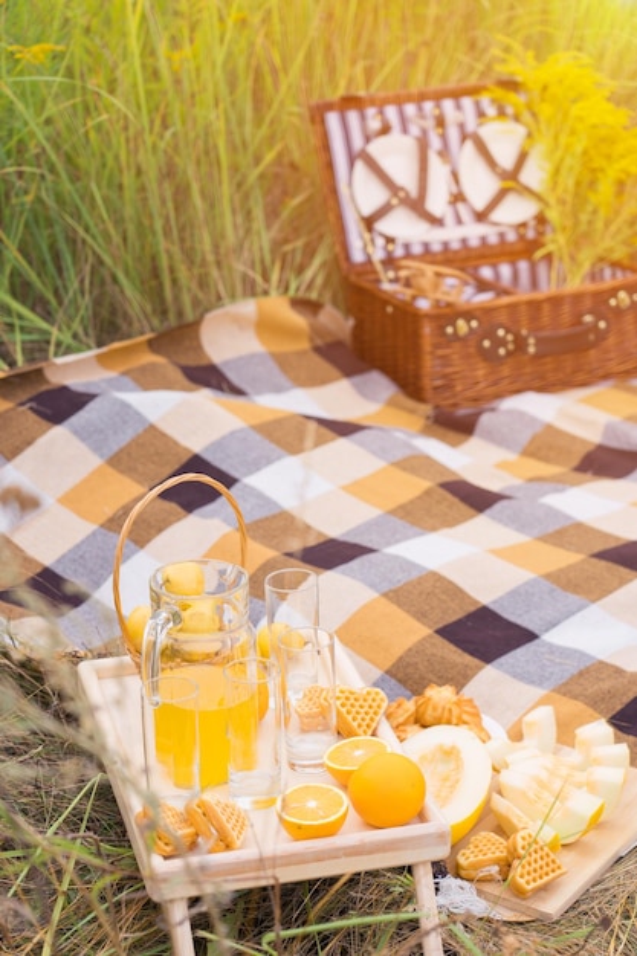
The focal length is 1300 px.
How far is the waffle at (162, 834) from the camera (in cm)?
150.6
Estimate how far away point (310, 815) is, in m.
1.555
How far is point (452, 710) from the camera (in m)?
2.080
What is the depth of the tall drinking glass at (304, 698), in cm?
170.7
